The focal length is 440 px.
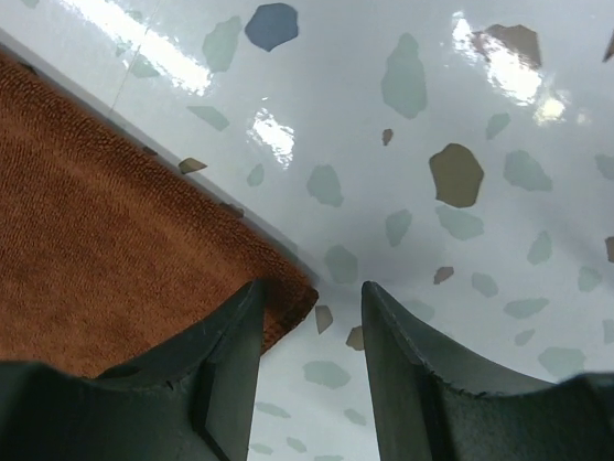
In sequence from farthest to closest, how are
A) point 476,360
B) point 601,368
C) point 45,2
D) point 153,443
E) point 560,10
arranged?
point 601,368
point 45,2
point 560,10
point 476,360
point 153,443

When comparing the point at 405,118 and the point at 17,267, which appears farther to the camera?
the point at 17,267

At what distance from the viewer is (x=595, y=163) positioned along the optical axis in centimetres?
12.6

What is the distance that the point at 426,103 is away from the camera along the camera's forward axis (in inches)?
4.99

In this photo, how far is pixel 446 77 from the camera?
12.3 centimetres

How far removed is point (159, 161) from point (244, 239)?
0.130 feet

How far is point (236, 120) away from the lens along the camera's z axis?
0.456 ft

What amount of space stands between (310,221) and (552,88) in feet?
0.27

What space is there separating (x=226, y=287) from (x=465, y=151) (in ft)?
0.32

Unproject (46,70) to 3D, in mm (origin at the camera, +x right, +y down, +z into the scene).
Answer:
(-85, -52, 142)

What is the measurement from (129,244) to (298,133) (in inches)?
2.97

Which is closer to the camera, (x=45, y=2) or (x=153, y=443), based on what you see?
(x=153, y=443)

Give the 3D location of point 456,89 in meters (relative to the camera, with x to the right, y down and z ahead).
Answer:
(0.043, -0.040, 0.124)

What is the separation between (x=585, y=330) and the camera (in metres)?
0.15

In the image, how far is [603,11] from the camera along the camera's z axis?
4.32 inches

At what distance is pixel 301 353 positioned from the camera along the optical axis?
177 millimetres

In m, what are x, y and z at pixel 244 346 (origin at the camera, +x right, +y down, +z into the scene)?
(-0.016, 0.029, 0.108)

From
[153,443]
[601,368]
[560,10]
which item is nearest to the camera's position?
[153,443]

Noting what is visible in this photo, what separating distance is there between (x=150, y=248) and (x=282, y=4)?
0.309ft

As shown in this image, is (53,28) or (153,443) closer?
(153,443)

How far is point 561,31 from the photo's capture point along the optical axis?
113 millimetres

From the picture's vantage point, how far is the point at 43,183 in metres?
0.16

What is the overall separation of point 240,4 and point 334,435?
176mm
